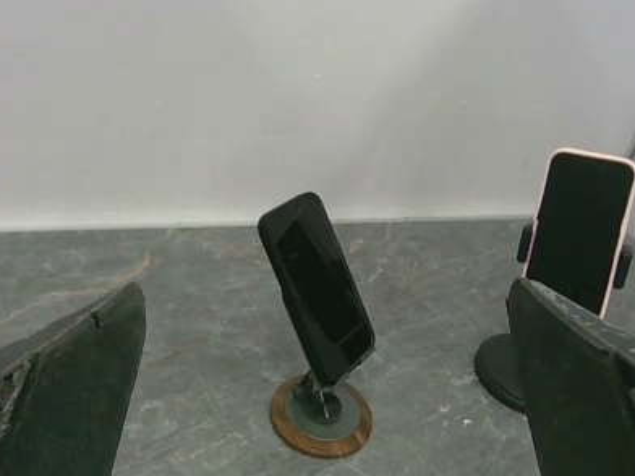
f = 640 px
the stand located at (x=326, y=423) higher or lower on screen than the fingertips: lower
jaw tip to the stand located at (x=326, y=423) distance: 43.9 centimetres
